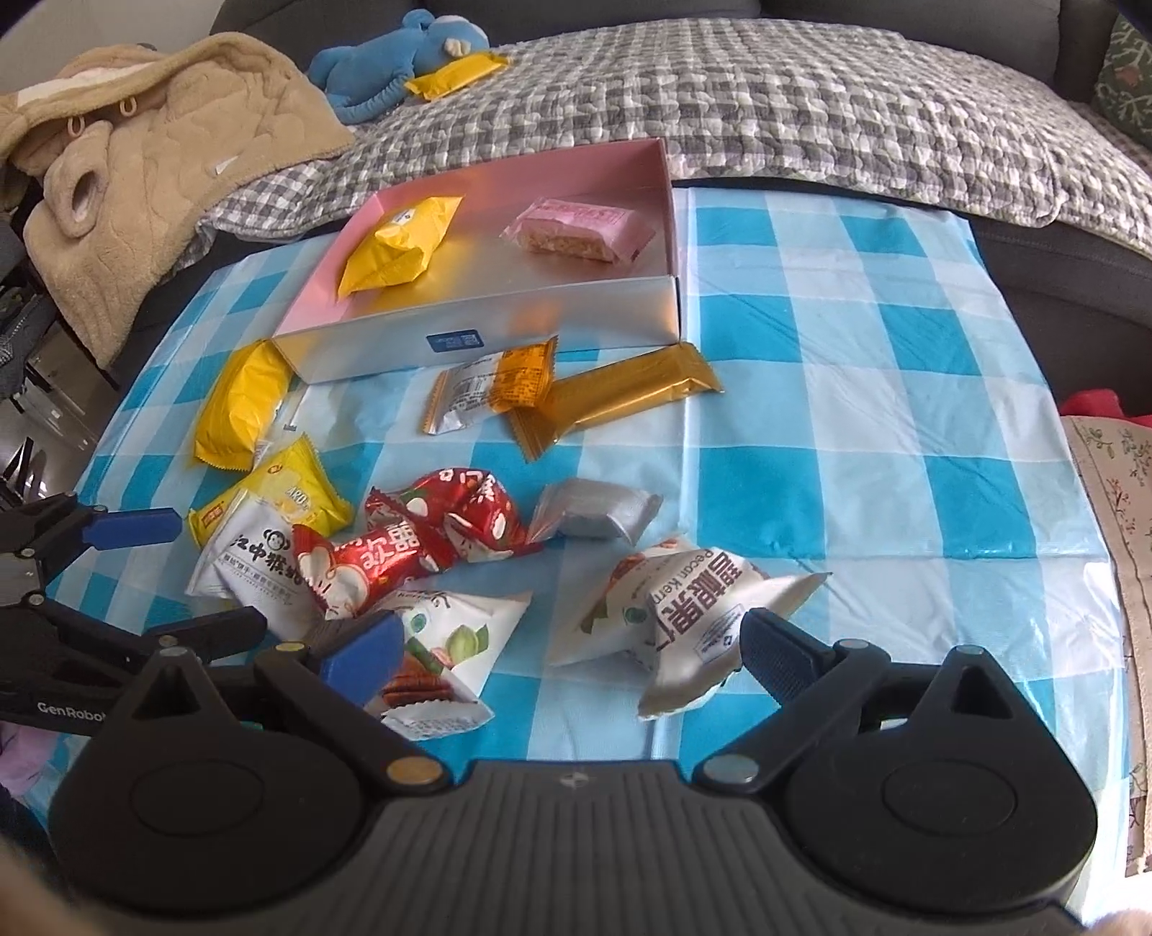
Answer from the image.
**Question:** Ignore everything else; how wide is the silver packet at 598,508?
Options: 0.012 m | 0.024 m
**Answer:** 0.024 m

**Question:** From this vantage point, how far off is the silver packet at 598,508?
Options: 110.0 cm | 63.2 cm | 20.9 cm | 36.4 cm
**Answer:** 20.9 cm

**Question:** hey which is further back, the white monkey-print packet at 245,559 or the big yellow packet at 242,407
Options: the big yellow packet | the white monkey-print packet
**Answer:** the big yellow packet

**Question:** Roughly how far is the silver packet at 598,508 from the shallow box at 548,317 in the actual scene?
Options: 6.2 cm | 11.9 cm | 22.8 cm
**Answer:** 11.9 cm

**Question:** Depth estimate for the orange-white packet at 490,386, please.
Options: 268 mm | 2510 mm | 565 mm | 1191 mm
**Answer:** 268 mm

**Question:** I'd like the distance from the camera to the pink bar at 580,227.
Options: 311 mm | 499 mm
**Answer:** 311 mm

